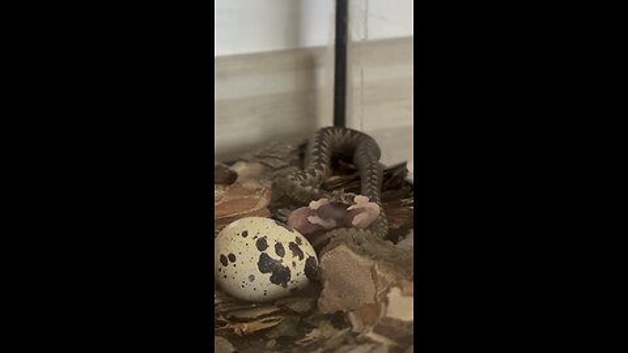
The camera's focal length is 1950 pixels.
the bark piece at column 360, row 271 real width = 24 mm
breadth of the speckled egg at column 262, row 259 = 26 mm
the wood chip at column 253, row 326 longest visible dimension = 20 mm
